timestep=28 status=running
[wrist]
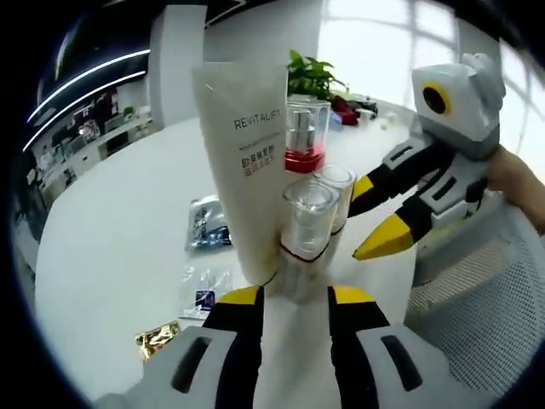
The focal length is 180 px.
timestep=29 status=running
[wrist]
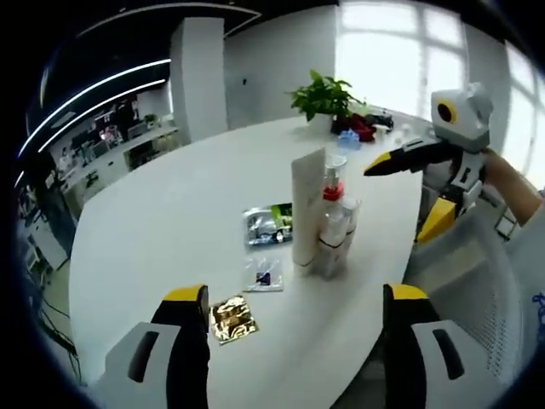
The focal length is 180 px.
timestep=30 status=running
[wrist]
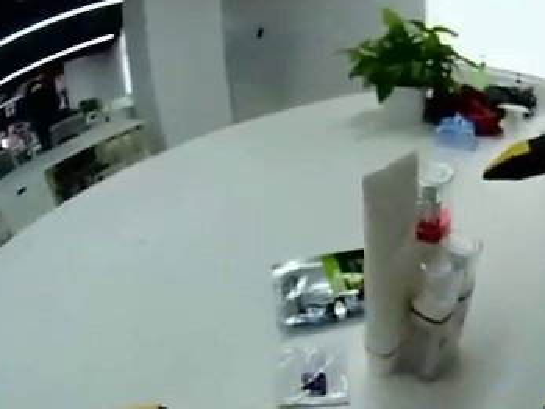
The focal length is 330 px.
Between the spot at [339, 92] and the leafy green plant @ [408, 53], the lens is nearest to the leafy green plant @ [408, 53].
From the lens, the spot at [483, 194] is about 0.50 meters away.
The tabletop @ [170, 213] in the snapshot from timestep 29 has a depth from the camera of 0.39 meters.
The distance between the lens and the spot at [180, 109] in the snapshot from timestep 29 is 1.95 meters.
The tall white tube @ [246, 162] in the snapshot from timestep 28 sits 0.08 meters from the camera.
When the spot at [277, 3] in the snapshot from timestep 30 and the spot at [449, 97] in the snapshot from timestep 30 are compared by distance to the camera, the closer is the spot at [449, 97] in the snapshot from timestep 30.
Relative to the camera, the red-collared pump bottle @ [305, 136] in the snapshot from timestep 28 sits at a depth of 0.11 meters.
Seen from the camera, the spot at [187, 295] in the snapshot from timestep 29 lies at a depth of 0.08 meters.
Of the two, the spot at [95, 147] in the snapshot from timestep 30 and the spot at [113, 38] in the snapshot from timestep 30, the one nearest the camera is the spot at [95, 147] in the snapshot from timestep 30.
